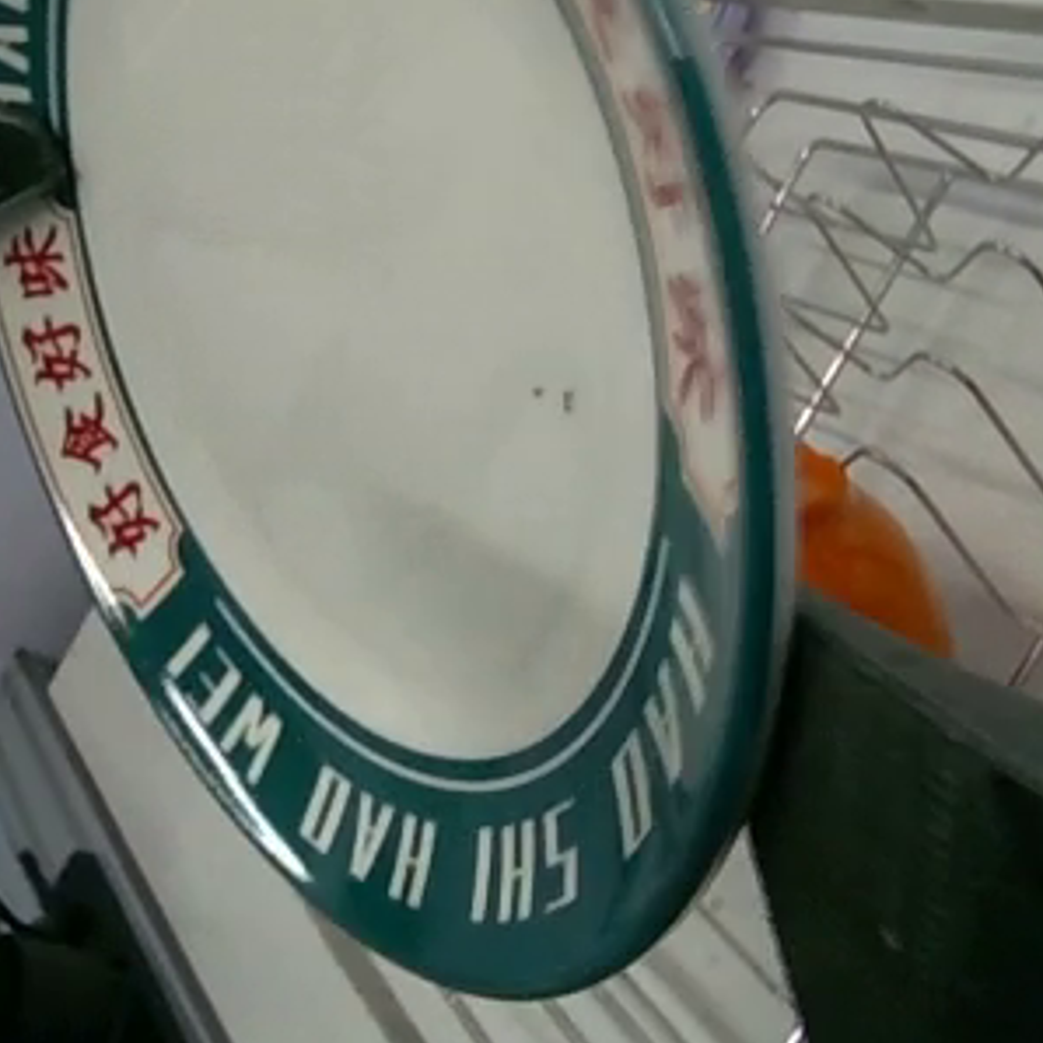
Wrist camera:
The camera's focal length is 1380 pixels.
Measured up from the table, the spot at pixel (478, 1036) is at 0.000 m.
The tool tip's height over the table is 0.288 m.
